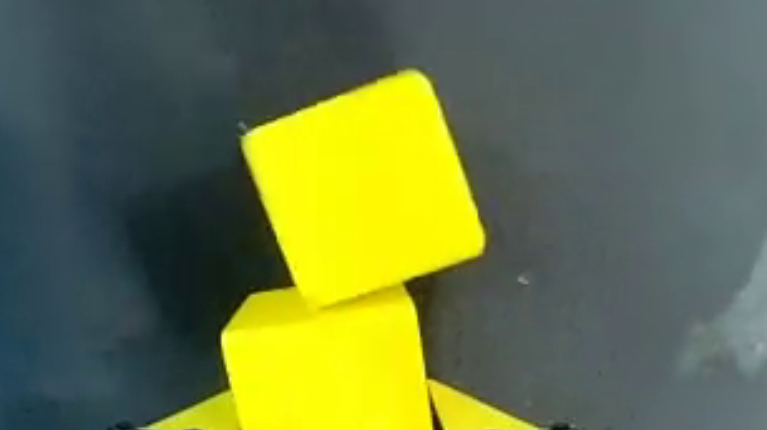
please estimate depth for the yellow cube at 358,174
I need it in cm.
The camera is 7.7 cm from the yellow cube at 358,174.
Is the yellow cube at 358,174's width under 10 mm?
No.
